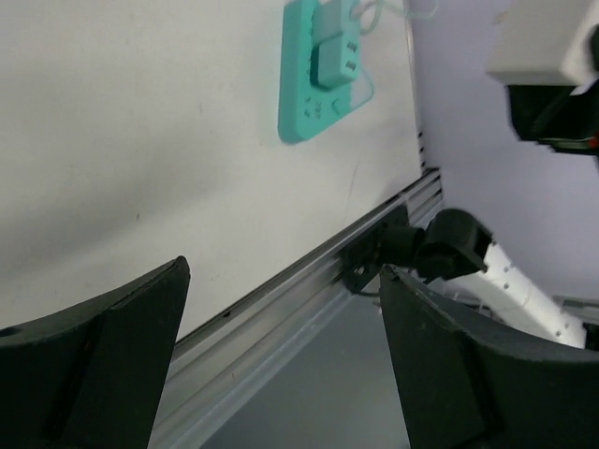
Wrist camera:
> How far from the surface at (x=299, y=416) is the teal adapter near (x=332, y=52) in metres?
About 0.404 meters apart.
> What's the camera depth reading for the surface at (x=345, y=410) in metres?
The surface at (x=345, y=410) sits about 0.519 meters away.
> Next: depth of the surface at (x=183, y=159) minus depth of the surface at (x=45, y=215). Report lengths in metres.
Roughly 0.074 meters farther from the camera.
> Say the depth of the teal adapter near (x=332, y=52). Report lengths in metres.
Approximately 0.349 meters.
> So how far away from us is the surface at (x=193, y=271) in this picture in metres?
Maybe 0.316 meters.
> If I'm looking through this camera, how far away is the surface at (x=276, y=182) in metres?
0.391 meters from the camera.
